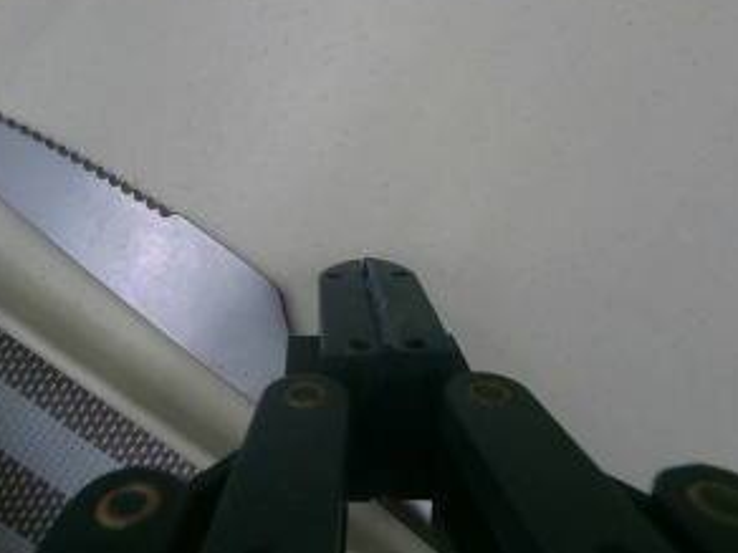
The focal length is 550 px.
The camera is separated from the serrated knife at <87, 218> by 4.3 inches.
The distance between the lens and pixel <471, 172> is 4.8 inches.
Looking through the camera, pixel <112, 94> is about 4.5 inches away.
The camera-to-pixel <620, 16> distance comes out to 5.0 inches.
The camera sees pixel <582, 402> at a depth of 4.7 inches.
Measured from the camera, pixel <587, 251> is 4.8 inches away.
